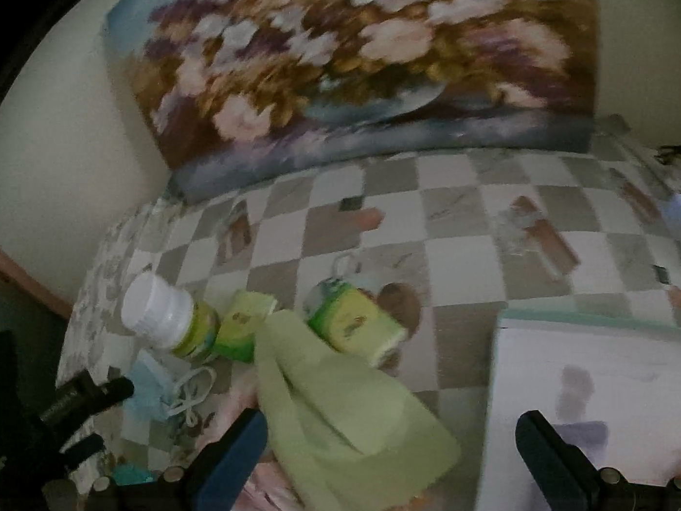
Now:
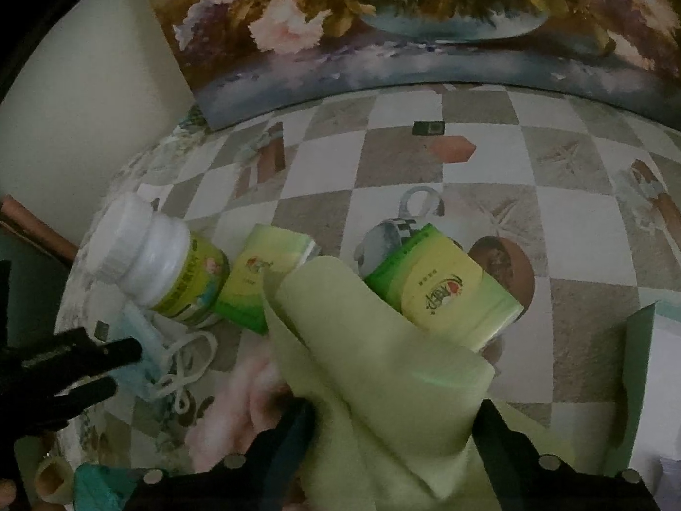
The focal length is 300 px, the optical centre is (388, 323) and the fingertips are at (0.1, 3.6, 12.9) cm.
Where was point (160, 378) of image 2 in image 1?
[172, 403]
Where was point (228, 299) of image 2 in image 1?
[222, 341]
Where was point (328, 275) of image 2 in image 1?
[284, 322]
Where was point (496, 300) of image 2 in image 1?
[387, 327]
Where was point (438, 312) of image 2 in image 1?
[351, 338]
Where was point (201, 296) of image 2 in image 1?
[204, 341]
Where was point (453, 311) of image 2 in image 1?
[361, 336]
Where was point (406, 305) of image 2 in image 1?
[332, 335]
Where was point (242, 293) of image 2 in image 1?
[232, 337]
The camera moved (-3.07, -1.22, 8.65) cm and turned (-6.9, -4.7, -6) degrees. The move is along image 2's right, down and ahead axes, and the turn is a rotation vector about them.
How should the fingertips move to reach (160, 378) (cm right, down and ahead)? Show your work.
Match in image 1: (172, 403)
Lens distortion: too large to triangulate
Depth ~ 17.6 cm
Right of the camera ~ -17.4 cm
Down from the camera ~ 4.2 cm
Offset = (right, down, depth) - fingertips = (-17.4, 4.2, 17.6) - (0.1, 3.6, 12.9) = (-17.5, 0.6, 4.7) cm
If I closed now, would that point be between the fingertips? no
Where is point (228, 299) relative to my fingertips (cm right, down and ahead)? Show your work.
Match in image 1: (222, 341)
Lens distortion: too large to triangulate
Depth ~ 16.2 cm
Right of the camera ~ -9.6 cm
Down from the camera ~ -1.4 cm
Offset = (right, down, depth) - fingertips = (-9.6, -1.4, 16.2) - (0.1, 3.6, 12.9) = (-9.7, -5.0, 3.3) cm
If I closed now, would that point be between the fingertips? no
